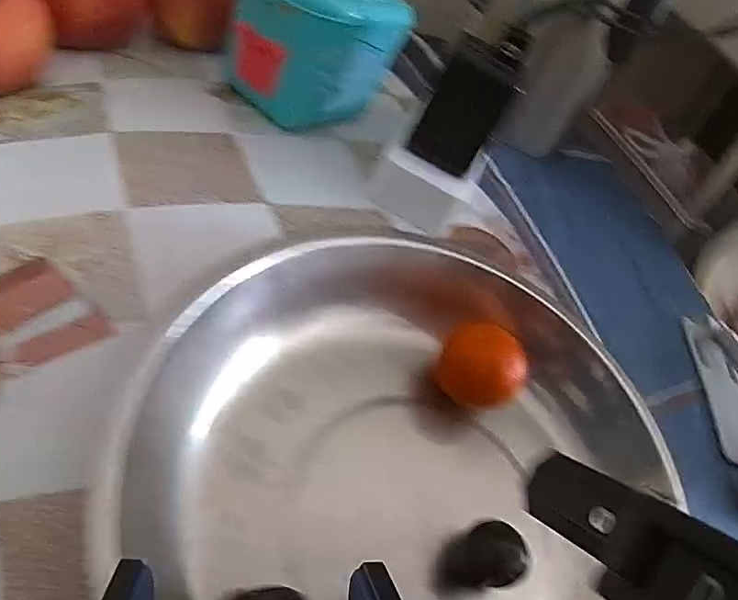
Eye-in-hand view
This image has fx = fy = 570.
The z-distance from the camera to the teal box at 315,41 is twenty-seven centimetres.
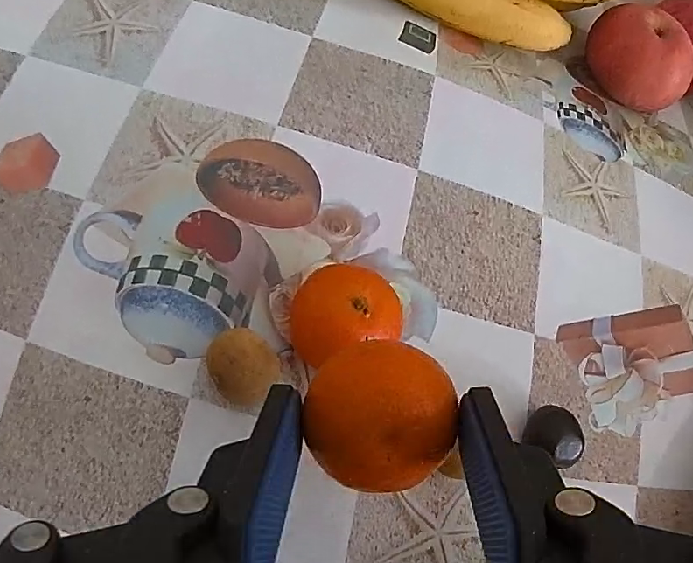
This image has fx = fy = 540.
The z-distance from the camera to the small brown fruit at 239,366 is seventeen centimetres.
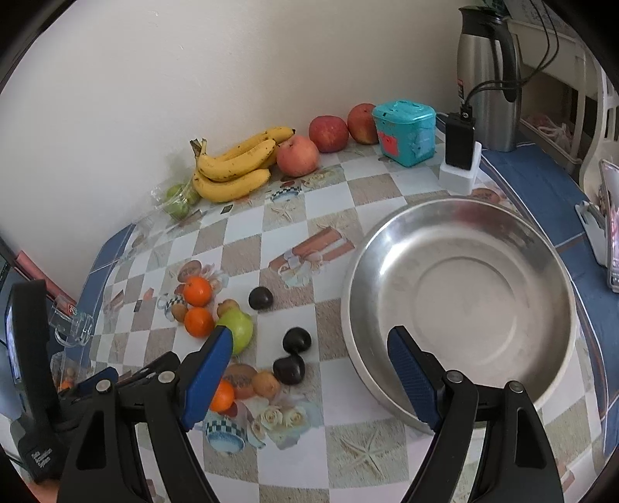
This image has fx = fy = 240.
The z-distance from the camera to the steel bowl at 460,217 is twenty-two centimetres.
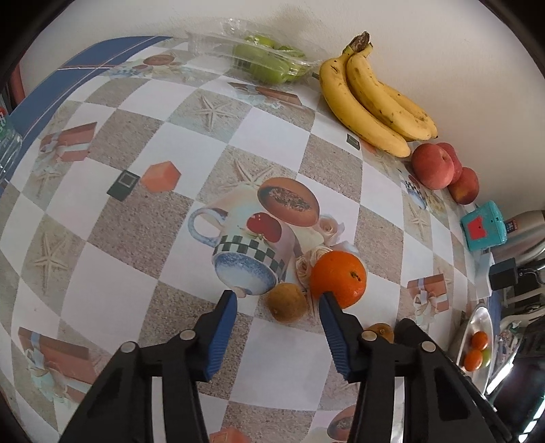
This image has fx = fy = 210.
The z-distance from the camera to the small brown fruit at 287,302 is twelve centimetres.
